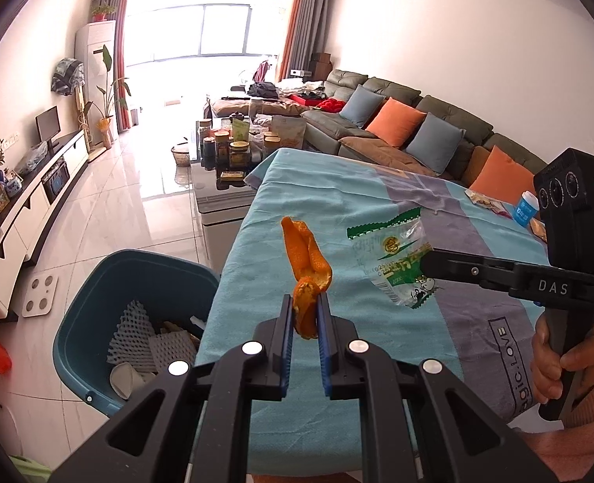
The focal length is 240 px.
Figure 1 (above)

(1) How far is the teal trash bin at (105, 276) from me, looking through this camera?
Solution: ~24 cm
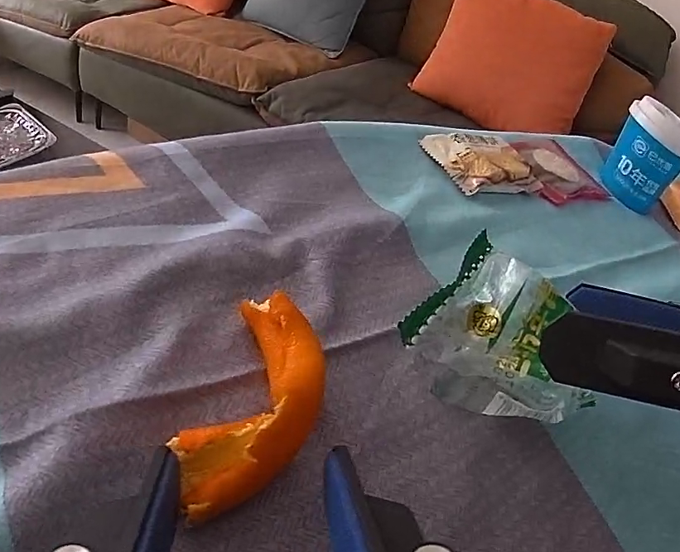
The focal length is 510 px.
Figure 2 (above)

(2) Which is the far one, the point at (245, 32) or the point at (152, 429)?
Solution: the point at (245, 32)
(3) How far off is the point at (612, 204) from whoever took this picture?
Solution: ~31 cm
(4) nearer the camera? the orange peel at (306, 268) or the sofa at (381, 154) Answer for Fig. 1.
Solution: the orange peel
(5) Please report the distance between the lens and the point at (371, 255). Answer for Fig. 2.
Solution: ~19 cm
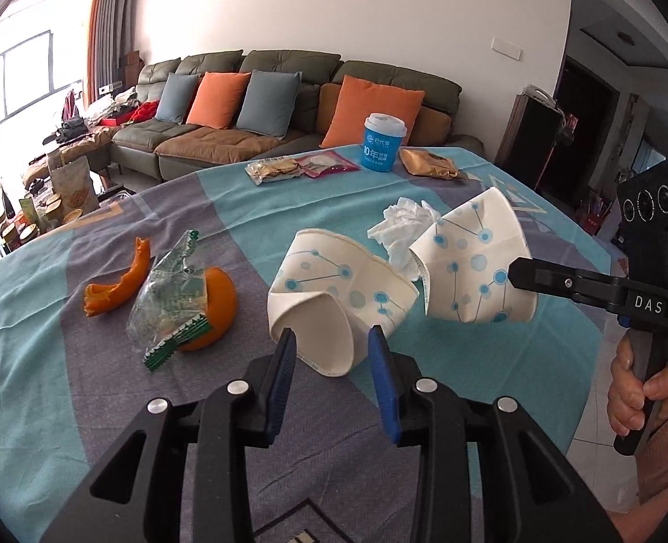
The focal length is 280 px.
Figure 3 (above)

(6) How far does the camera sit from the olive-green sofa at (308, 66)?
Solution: ~126 cm
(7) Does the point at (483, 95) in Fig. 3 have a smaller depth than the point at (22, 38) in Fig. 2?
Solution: yes
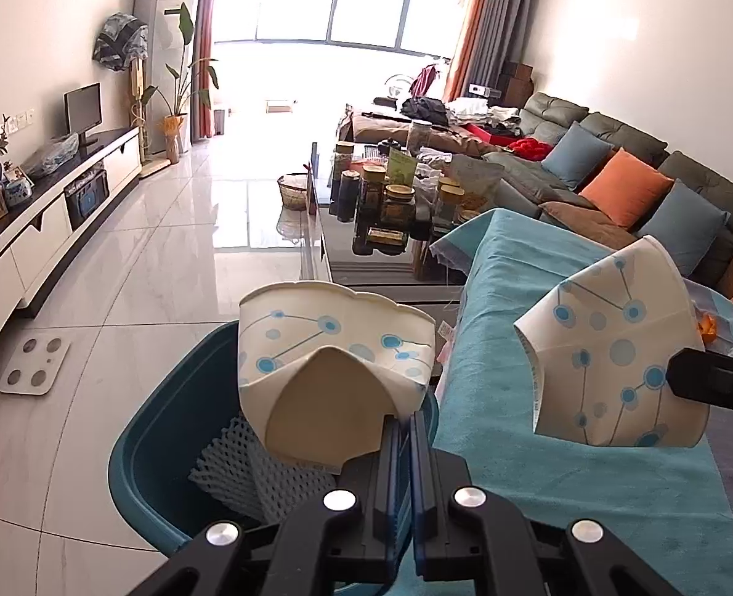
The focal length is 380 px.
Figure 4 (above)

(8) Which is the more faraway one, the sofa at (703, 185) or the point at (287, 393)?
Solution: the sofa at (703, 185)
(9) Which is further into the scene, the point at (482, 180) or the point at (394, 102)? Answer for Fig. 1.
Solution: the point at (394, 102)
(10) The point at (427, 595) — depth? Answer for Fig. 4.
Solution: ~11 cm
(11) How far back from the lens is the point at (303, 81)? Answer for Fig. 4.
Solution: ~419 cm
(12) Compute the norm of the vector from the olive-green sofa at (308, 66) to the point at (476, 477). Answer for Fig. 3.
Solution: ~175 cm
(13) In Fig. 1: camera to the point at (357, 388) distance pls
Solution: ~6 cm
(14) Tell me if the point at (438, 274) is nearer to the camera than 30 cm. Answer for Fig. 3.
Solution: yes
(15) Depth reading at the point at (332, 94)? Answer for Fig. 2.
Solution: ~112 cm
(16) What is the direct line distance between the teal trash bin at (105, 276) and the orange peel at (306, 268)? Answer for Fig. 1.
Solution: ~27 cm
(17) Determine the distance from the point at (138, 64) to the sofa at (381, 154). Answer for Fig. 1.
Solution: ~462 cm
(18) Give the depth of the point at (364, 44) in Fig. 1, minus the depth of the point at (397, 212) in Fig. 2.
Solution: 197 cm
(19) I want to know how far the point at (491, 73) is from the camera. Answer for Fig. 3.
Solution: ~106 cm
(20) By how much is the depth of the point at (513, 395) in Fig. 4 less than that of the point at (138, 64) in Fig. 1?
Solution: 259 cm
